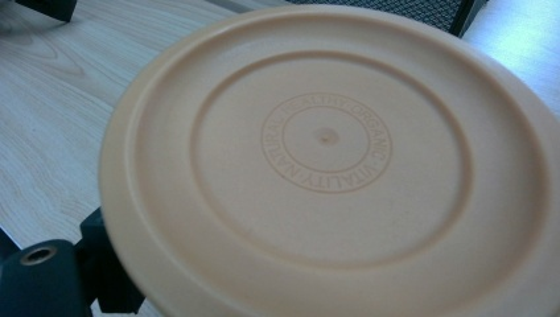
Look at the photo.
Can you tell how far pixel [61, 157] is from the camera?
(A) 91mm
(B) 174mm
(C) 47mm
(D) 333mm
(B)

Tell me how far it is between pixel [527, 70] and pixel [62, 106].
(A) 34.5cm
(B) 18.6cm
(A)

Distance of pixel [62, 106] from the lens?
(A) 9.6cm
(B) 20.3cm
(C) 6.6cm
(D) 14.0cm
(B)

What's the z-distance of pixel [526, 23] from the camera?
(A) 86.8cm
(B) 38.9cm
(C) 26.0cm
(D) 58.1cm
(C)

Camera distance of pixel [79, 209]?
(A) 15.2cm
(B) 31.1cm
(A)

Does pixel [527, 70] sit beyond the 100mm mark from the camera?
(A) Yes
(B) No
(A)

